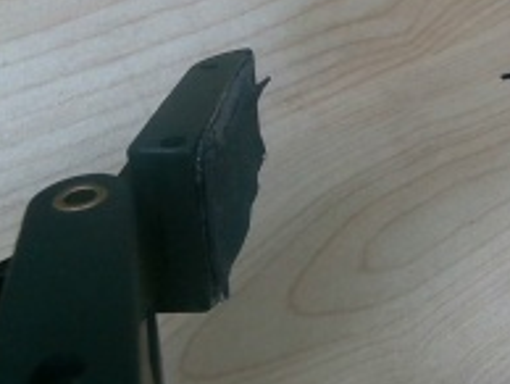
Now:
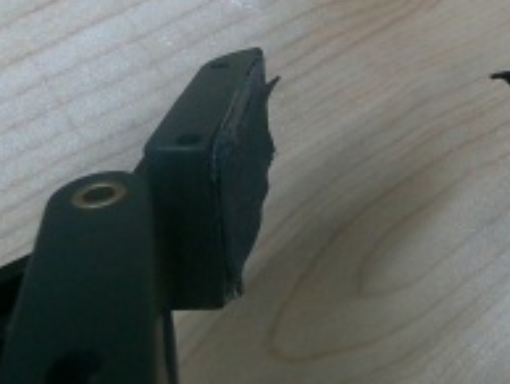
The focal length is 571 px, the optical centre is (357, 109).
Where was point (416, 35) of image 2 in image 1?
[423, 73]
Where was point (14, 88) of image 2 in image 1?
[107, 81]
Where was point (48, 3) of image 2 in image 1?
[138, 19]
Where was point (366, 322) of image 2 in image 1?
[366, 291]
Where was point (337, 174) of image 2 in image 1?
[353, 174]
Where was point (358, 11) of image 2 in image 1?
[379, 50]
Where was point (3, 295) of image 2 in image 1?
on the gripper
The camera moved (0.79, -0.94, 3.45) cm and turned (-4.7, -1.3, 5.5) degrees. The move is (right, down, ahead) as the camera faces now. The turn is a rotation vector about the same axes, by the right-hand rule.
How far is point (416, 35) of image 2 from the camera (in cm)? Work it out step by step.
Match in image 1: (423, 73)
Lens distortion: small
With the camera's turn undone = (423, 73) rotated by (4.7, 1.3, -5.5) degrees = (431, 19)
Parallax in y = 19 - 35 = -16 px
Pixels from centre = 19 - 109 = -90 px
Depth = (focal length * move down - pixels from centre * move ahead) / parallax = (571 * (-0.94) - (-90) * 3.45) / (-16) = (-536.74 - (-310.5)) / (-16) = -226.24 / (-16) = 14.1 cm
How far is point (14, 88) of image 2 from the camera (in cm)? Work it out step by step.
Match in image 1: (107, 81)
Lens distortion: small
With the camera's turn undone = (107, 81) rotated by (4.7, 1.3, -5.5) degrees = (117, 58)
Parallax in x = 117 - 14 = 103 px
Pixels from centre = 117 - 357 = -240 px
Depth = (focal length * move right - pixels from centre * move ahead) / parallax = (571 * 0.79 - (-240) * 3.45) / 103 = (451.09 - (-828)) / 103 = 1279.09 / 103 = 12.4 cm
